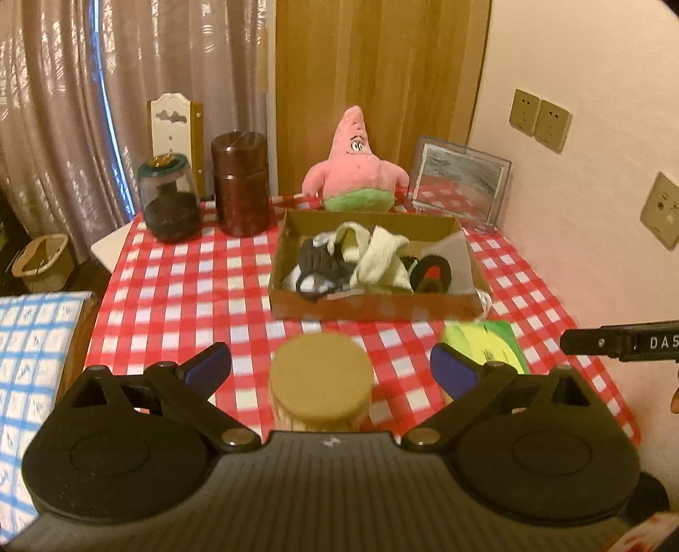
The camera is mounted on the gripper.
From the camera's point of view, how much farther is point (152, 66) than point (392, 55)?
=> 480 millimeters
When you look at this picture and think about how far things are from the camera, which would you say is nearer, point (201, 266) or point (464, 85)?
=> point (201, 266)
Distance from point (152, 66) to point (201, 266)?
=> 1198 millimeters
